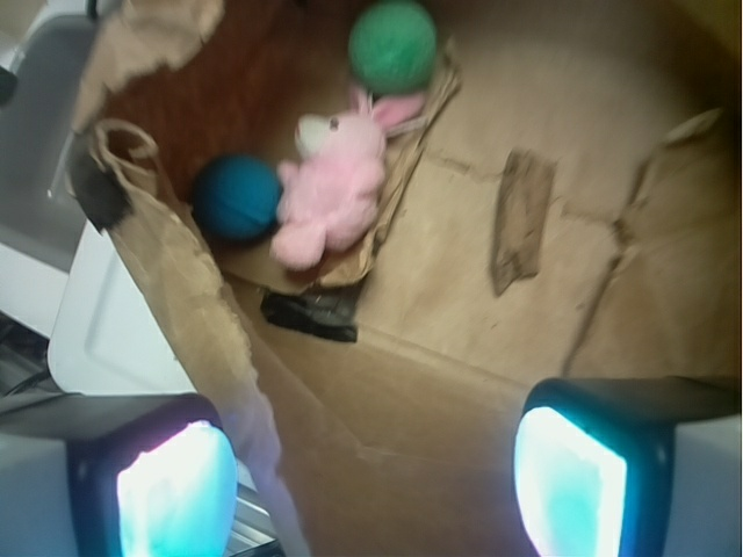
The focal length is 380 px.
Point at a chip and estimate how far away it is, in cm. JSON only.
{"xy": [523, 222], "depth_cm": 16.3}
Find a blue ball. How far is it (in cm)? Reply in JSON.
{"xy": [236, 197], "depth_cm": 16.5}
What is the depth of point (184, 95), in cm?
16.6
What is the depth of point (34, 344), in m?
0.24
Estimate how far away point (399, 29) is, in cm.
15.4
